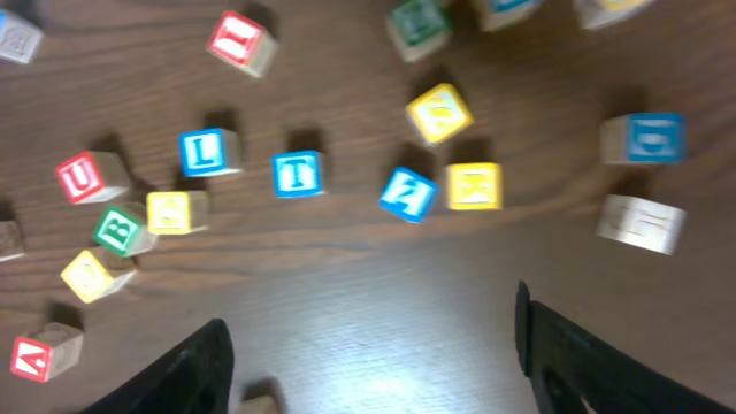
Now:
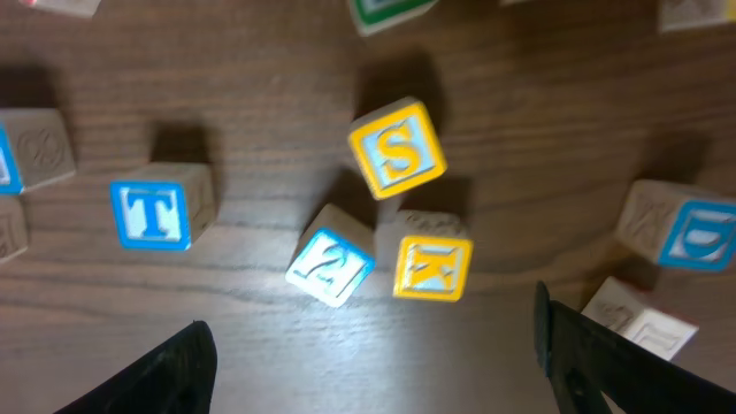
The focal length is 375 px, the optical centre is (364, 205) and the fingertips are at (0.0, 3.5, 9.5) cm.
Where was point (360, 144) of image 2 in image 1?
[414, 112]
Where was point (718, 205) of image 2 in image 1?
[652, 114]
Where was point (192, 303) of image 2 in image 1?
[312, 256]
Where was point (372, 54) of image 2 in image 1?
[414, 72]
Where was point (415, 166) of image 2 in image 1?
[452, 120]
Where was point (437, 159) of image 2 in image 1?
[465, 114]
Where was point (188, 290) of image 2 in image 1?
[310, 246]
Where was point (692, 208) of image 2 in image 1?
[634, 119]
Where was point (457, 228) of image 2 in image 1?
[486, 161]
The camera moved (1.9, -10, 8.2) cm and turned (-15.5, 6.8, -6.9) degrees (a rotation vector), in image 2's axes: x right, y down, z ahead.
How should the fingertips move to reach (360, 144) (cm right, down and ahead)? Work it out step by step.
Match in image 1: (414, 112)
Lens distortion: small
Corrected for the turn = (414, 112) rotated by (15.5, -6.8, 6.9) degrees = (390, 0)
Disparity in y = 0 − 144 = -144 px
Pixels from centre = 0 − 205 = -205 px
Depth = (focal length × move down − pixels from centre × move ahead) / disparity = (375 × (-10) − (-205) × 8.2) / (-144) = (-3750 − (-1681)) / (-144) = -2069 / (-144) = 14.4 cm
Right of the camera = (x − centre x) × depth / focal length = (360 − 364) × 14.4 / 375 = -0.2 cm
Down from the camera = (y − centre y) × depth / focal length = (144 − 205) × 14.4 / 375 = -2.3 cm
From the fingertips = (right, down, depth) − fingertips = (-0.2, -2.3, 14.4) − (0.0, 3.5, 9.5) = (-0.2, -5.8, 4.9) cm
Would the fingertips close on that exact spot? no
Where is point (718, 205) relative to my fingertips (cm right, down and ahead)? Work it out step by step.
Match in image 1: (652, 114)
Lens distortion: small
Corrected for the turn = (652, 114) rotated by (15.5, -6.8, 6.9) degrees = (623, 44)
Disparity in y = 44 − 205 = -161 px
Pixels from centre = 44 − 205 = -161 px
Depth = (focal length × move down − pixels from centre × move ahead) / disparity = (375 × (-10) − (-161) × 8.2) / (-161) = (-3750 − (-1320.2)) / (-161) = -2429.8 / (-161) = 15.1 cm
Right of the camera = (x − centre x) × depth / focal length = (718 − 364) × 15.1 / 375 = 14.3 cm
Down from the camera = (y − centre y) × depth / focal length = (205 − 205) × 15.1 / 375 = 0.0 cm
From the fingertips = (right, down, depth) − fingertips = (14.3, 0.0, 15.1) − (0.0, 3.5, 9.5) = (14.3, -3.5, 5.6) cm
Would the fingertips close on that exact spot? no
